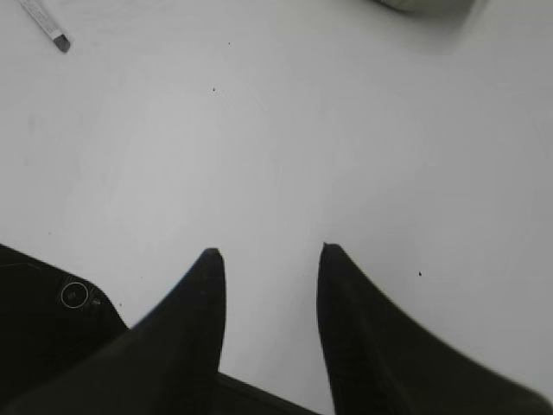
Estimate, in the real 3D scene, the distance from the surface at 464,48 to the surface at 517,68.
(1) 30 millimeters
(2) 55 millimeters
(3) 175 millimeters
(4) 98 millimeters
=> (2)
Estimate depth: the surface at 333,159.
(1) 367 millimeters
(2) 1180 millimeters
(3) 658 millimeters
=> (1)
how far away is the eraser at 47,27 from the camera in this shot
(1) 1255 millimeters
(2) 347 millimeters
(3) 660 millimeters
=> (2)
